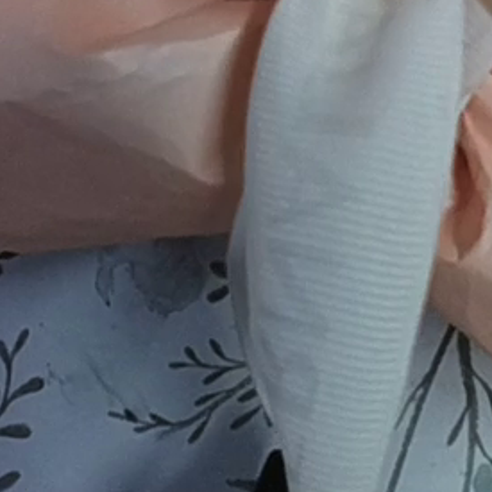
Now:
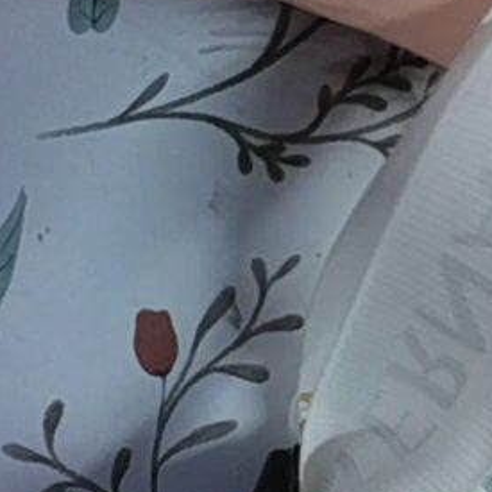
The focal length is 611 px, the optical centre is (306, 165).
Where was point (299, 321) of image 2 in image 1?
[40, 381]
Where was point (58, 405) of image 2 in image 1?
out of view
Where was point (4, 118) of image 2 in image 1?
out of view
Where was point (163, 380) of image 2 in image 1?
out of view
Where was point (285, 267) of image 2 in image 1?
[19, 341]
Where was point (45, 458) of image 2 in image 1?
out of view
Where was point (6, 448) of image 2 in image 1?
out of view
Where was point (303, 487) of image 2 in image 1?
on the gripper
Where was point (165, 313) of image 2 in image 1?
out of view
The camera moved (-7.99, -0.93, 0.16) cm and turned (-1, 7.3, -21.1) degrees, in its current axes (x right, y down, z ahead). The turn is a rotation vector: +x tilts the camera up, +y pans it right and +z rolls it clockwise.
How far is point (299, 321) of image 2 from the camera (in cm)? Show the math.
In image 1: (40, 381)
Lens distortion: too large to triangulate
Estimated depth ≈ 10.3 cm
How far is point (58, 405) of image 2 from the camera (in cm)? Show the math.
In image 1: out of view, so can't triangulate
Estimated depth ≈ 8.9 cm
